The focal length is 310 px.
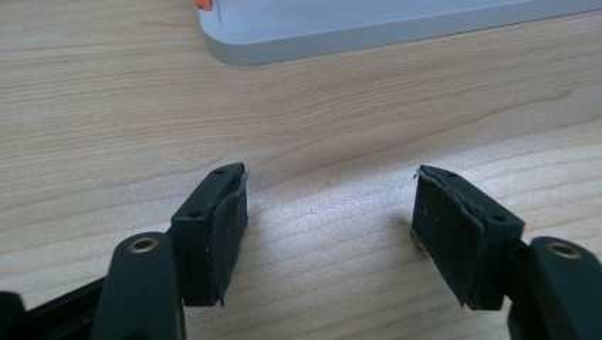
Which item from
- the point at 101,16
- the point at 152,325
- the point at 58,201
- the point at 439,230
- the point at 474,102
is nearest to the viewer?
the point at 152,325

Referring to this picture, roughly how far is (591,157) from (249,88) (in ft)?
0.471

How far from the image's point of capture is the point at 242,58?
14.3 centimetres

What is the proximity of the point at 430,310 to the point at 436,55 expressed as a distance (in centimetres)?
11.8

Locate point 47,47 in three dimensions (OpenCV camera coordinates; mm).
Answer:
(-127, -62, 153)

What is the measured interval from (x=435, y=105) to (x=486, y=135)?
2.4 cm

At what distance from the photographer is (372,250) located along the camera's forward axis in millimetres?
103

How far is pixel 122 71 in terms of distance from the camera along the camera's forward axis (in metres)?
0.145

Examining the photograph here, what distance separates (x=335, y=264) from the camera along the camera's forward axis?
101 millimetres

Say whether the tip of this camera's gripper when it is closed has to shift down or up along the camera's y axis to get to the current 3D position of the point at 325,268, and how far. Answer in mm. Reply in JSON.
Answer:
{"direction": "down", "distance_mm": 25}

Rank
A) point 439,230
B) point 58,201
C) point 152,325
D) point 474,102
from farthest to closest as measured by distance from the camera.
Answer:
point 474,102
point 58,201
point 439,230
point 152,325

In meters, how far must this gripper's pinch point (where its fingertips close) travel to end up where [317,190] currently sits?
0.004

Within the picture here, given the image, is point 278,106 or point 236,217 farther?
point 278,106

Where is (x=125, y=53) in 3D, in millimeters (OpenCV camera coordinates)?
(-87, -58, 151)

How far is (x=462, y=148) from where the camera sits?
12.4 centimetres

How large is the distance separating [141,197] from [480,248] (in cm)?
10.8

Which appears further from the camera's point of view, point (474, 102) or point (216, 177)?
point (474, 102)

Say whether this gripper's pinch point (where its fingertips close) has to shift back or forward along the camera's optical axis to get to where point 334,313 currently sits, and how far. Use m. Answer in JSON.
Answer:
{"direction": "back", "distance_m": 0.020}

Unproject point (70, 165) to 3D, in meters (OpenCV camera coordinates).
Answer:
(-0.090, -0.002, 0.119)

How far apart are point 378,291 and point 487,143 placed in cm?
7.7

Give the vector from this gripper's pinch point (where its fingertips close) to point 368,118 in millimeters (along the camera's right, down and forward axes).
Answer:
(19, -30, 18)

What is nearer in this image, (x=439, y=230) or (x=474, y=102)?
(x=439, y=230)

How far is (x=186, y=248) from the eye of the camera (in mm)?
67

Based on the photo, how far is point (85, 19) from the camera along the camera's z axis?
0.165 m

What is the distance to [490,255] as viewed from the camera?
0.065m

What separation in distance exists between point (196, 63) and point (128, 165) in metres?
0.060

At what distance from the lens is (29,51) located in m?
0.151
